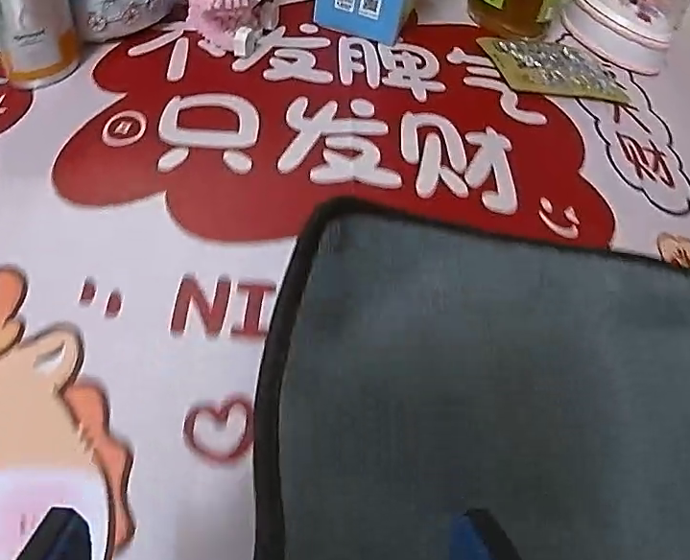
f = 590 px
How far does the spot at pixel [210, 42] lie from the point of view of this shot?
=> 38.7 cm
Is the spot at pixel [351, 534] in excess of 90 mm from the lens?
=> yes
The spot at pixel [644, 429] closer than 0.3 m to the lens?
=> yes
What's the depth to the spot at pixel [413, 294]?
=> 26.2 cm
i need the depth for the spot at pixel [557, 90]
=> 41.0 cm
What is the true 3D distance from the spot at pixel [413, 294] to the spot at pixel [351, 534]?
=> 11.5 cm
